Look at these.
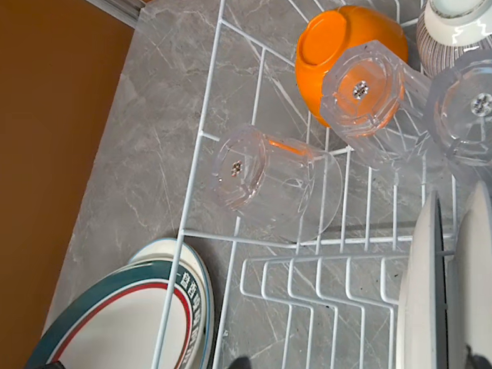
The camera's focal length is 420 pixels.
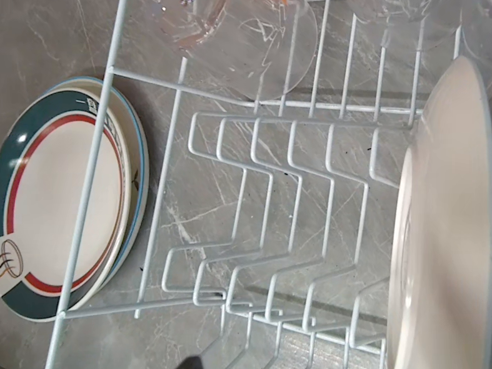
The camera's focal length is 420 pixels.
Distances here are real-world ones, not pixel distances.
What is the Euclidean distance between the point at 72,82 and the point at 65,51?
The point at 72,82 and the point at 65,51 are 7.0 cm apart.

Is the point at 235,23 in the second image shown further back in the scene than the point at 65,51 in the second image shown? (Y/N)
N

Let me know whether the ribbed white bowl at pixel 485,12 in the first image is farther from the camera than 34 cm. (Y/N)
N

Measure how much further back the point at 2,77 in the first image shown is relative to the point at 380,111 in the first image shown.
The depth offset of the point at 2,77 in the first image shown relative to the point at 380,111 in the first image shown is 52.9 cm.

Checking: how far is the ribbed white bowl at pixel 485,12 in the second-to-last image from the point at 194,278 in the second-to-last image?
The estimated distance from the point at 194,278 in the second-to-last image to the ribbed white bowl at pixel 485,12 in the second-to-last image is 38.5 cm.

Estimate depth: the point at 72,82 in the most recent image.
The camera sees the point at 72,82 in the most recent image at a depth of 47.4 cm.

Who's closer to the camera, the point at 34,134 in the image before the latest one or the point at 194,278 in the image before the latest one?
Between the point at 34,134 in the image before the latest one and the point at 194,278 in the image before the latest one, the one closer to the camera is the point at 194,278 in the image before the latest one.

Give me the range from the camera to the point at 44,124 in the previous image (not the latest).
The distance from the camera to the point at 44,124 in the previous image (not the latest) is 82.4 cm.

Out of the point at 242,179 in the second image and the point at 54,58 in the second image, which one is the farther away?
Of the point at 242,179 in the second image and the point at 54,58 in the second image, the one with the larger depth is the point at 54,58 in the second image.

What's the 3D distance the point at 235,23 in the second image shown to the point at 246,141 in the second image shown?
distance from the point at 235,23 in the second image shown to the point at 246,141 in the second image shown is roughly 12.6 cm

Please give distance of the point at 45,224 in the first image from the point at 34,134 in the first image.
The point at 45,224 in the first image and the point at 34,134 in the first image sit about 14.0 cm from each other.

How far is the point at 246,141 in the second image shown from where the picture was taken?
The distance between the lens and the point at 246,141 in the second image shown is 36.9 cm.

